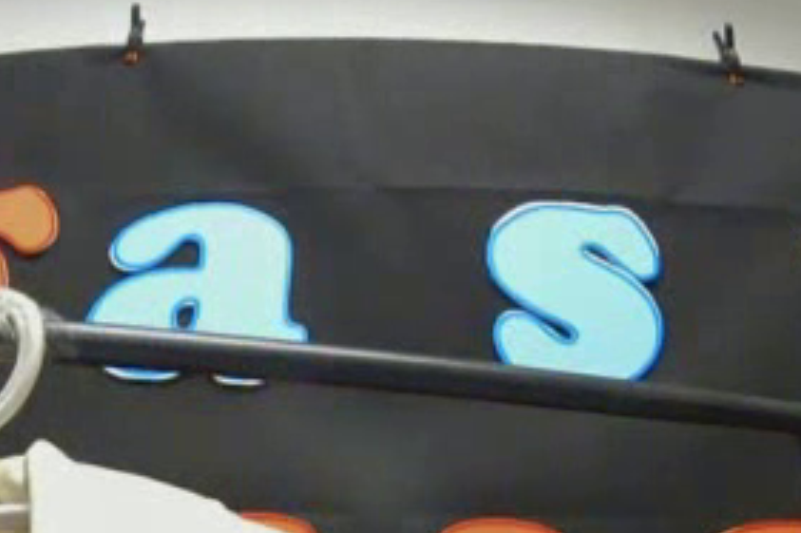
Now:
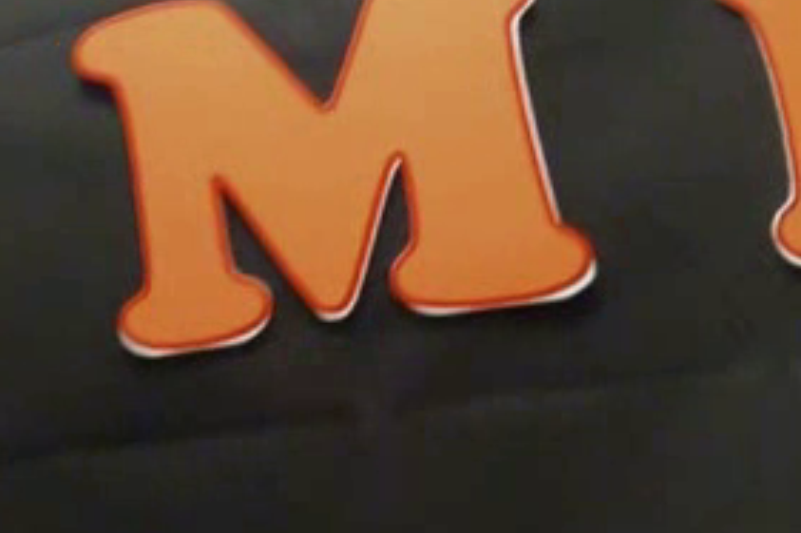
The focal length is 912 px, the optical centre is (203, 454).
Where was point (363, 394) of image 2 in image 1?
out of view
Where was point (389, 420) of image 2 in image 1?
out of view
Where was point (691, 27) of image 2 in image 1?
out of view
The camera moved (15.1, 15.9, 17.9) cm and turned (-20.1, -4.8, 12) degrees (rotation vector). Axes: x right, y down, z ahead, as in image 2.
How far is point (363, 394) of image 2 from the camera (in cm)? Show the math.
Same point in image 1: out of view, so can't triangulate
Depth ≈ 73.1 cm
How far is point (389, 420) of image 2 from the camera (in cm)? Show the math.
Same point in image 1: out of view, so can't triangulate
Depth ≈ 72.9 cm
